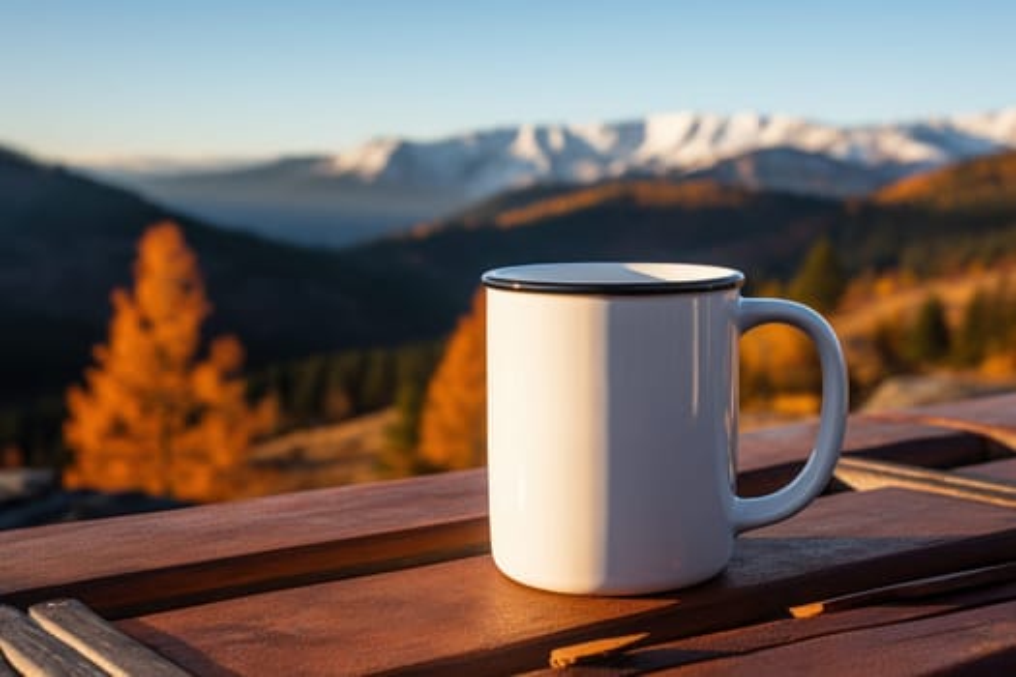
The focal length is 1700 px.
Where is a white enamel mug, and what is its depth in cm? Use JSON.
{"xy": [631, 422], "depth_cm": 51.3}
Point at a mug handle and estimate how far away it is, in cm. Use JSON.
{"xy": [827, 420], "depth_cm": 54.4}
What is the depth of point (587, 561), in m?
0.52
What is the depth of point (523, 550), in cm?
52.9
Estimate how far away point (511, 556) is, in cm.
53.4
